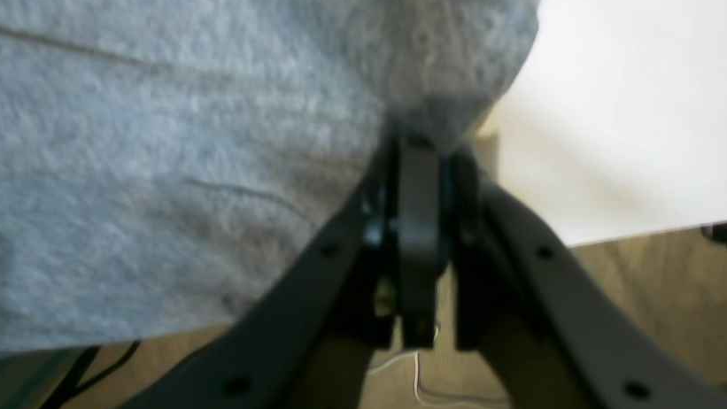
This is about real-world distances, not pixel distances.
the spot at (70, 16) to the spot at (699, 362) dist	140.5cm
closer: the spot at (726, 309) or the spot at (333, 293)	the spot at (333, 293)
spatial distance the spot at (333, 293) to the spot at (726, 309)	133.1cm
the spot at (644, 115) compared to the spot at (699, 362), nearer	the spot at (644, 115)
